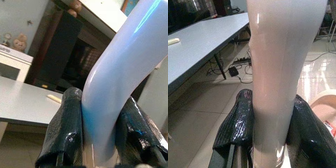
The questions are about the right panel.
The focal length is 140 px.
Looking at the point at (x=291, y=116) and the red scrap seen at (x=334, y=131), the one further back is the red scrap seen at (x=334, y=131).
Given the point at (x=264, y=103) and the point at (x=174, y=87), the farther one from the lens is the point at (x=174, y=87).
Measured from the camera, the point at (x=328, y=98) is 557 mm away.
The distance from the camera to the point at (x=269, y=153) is 82 mm.
